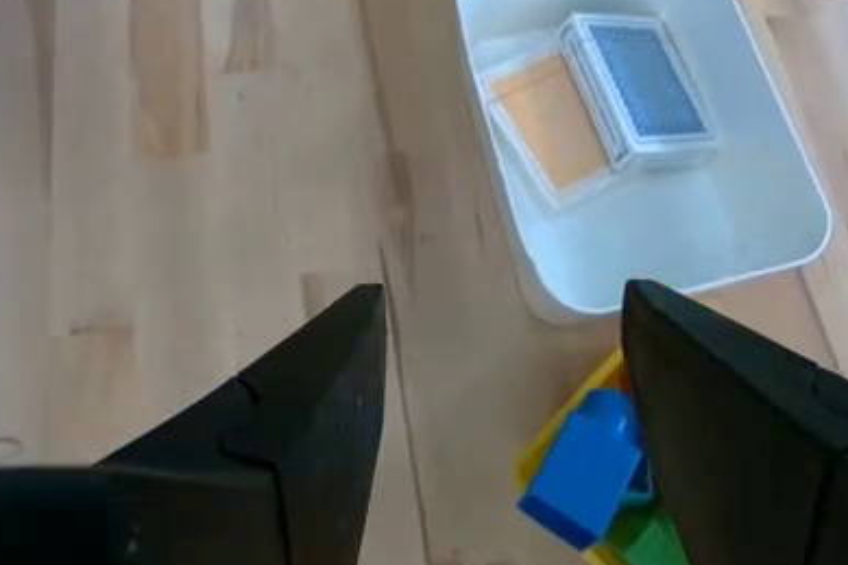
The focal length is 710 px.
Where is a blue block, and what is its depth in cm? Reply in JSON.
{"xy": [589, 467], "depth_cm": 27.1}
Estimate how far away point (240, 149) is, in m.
0.40
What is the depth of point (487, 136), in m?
0.36
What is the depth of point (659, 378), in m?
0.09
